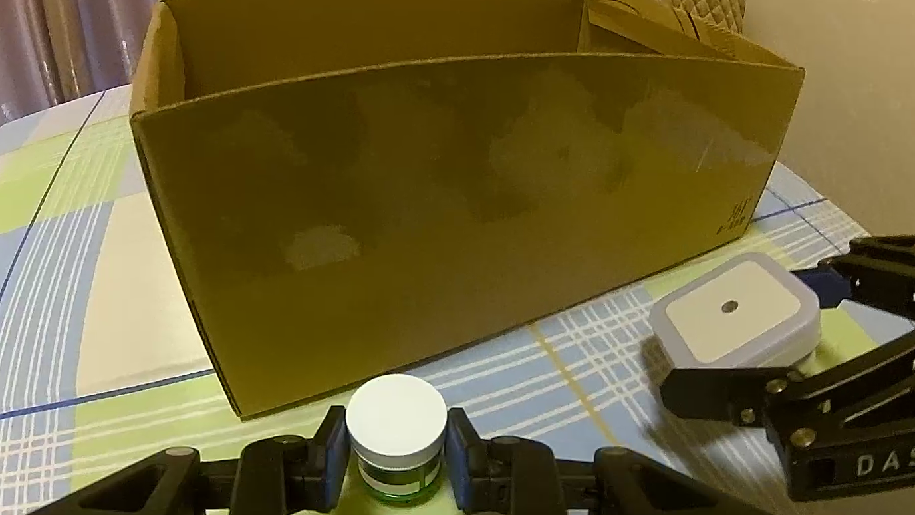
Scanned at equal distance, which of the white lid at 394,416 or the box at 390,168 would fill fewer pixels of a time-of-flight sensor's image?
The white lid.
Would someone be mistaken to describe the white lid as smaller than the box at 390,168?
No.
